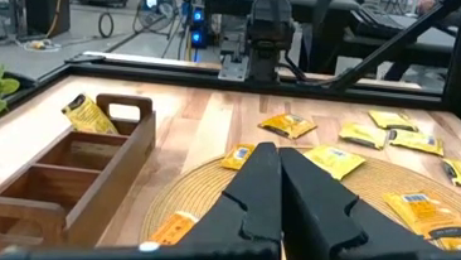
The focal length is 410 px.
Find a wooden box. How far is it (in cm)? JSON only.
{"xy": [49, 208], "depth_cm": 29.8}
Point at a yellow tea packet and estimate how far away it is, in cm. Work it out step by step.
Position in the image: (427, 216)
Edge pixels: (387, 193), (457, 235)
Size in pixels = sqrt((457 - 387)^2 + (235 - 193)^2) = 82 px
Physical size: about 8.7 cm
Depth = focal length * physical size / size in pixels = 410 * 8.7 / 82 = 43.5 cm
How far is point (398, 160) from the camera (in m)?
0.58
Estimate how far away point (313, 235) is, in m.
0.07
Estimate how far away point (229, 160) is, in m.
0.53
